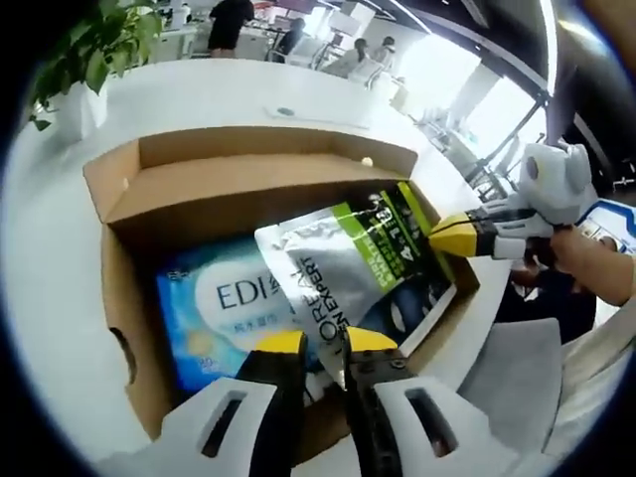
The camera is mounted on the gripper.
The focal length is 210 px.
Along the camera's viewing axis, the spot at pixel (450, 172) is 66 centimetres out.
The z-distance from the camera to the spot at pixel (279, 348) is 9 centimetres.
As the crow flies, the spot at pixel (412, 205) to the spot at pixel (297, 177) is 11 centimetres.
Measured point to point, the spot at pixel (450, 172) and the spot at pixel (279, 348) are 80 centimetres apart.
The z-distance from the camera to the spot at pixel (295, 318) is 15 centimetres.
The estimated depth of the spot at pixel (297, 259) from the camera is 14 centimetres.
